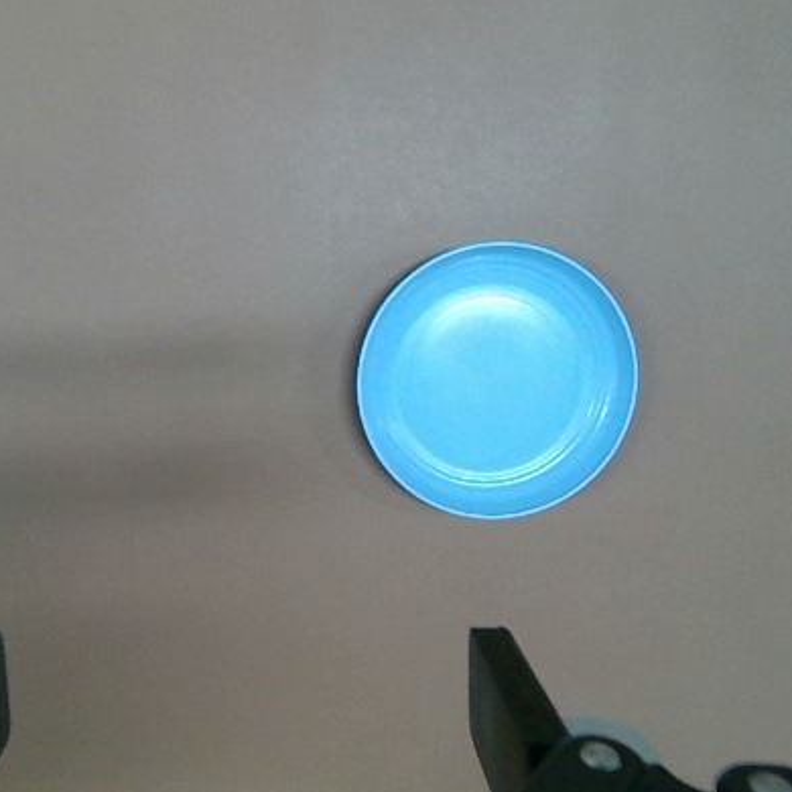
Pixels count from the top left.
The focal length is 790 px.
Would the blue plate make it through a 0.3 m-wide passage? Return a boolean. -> true
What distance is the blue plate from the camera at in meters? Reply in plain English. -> From the lens, the blue plate is about 0.565 m away.
